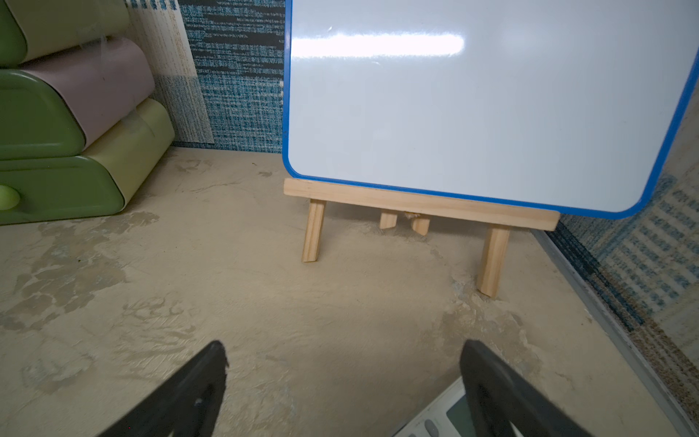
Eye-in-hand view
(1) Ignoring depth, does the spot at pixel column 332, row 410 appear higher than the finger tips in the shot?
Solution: No.
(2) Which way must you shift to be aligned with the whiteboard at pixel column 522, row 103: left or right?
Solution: Easy: right.
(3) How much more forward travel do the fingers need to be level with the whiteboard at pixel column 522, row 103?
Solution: 14.3 cm from the fingertips.
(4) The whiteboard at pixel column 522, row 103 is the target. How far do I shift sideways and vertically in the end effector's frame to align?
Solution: It's 13.4 cm right and 7.6 cm up in the gripper's frame.
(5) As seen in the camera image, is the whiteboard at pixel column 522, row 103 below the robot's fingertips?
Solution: No.
